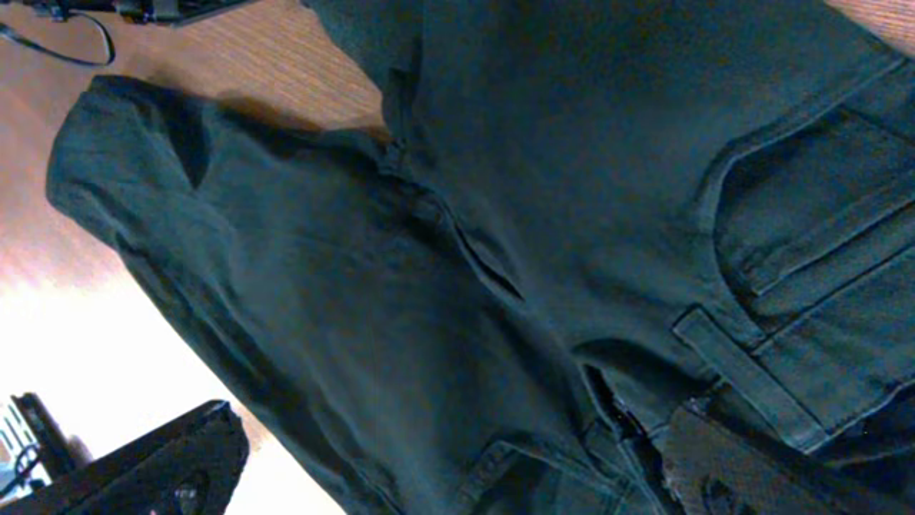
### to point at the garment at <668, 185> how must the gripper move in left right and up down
right 0.099 metres, up 0.012 metres

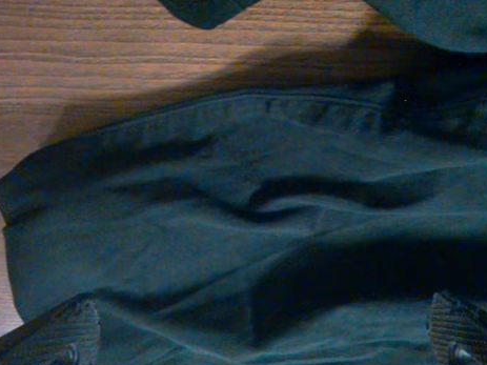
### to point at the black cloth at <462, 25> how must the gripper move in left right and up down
right 0.097 metres, up 0.072 metres

